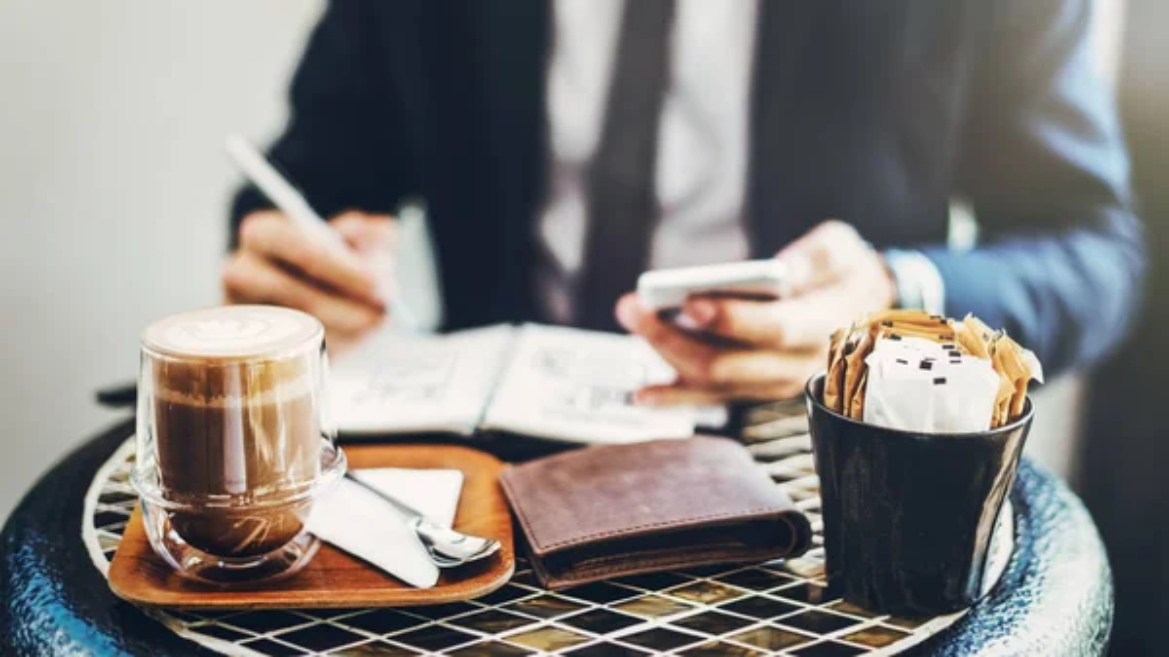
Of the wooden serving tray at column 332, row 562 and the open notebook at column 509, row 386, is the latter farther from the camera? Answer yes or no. yes
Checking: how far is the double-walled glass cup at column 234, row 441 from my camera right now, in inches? 24.3
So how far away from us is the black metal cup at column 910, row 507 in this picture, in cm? 61.0
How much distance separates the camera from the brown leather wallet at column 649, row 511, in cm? 65.6
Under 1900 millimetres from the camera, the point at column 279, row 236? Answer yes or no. yes
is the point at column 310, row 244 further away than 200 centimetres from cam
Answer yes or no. no
